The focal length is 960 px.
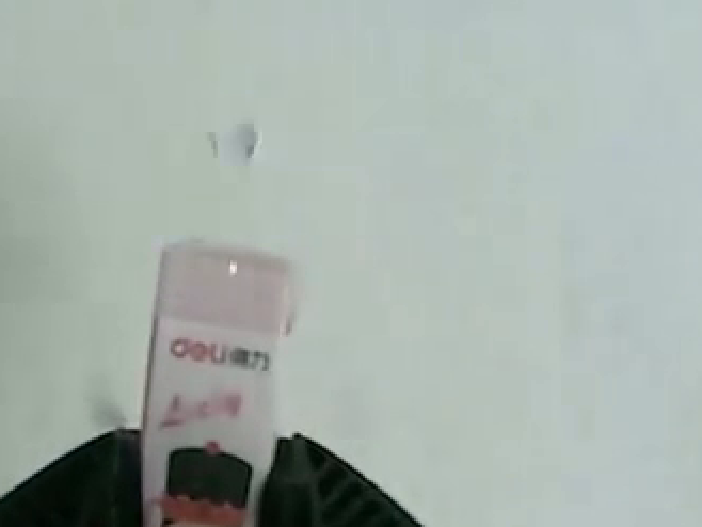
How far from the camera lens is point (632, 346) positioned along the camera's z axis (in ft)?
0.898

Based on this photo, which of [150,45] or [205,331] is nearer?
[205,331]

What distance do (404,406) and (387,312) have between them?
0.090 feet

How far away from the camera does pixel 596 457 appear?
0.884 ft

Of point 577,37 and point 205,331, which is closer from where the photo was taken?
point 205,331

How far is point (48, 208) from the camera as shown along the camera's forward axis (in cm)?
29.4

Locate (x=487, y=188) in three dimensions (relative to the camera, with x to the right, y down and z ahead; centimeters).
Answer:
(3.9, -2.1, 28.4)

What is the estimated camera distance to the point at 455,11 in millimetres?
294

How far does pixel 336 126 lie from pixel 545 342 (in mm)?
87

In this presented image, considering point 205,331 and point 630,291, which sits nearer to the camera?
point 205,331

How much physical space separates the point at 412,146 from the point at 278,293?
162mm

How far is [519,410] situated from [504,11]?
0.379ft

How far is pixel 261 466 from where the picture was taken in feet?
0.432

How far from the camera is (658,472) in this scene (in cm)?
26.8

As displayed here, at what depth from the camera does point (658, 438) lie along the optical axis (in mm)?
269

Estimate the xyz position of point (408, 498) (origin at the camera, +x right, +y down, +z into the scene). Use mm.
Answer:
(16, 66, 272)

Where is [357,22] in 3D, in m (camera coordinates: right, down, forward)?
(0.001, -0.072, 0.297)

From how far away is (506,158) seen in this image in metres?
0.285

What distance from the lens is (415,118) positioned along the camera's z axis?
290mm

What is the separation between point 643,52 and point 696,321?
0.077 m

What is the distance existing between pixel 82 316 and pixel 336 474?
0.578 feet
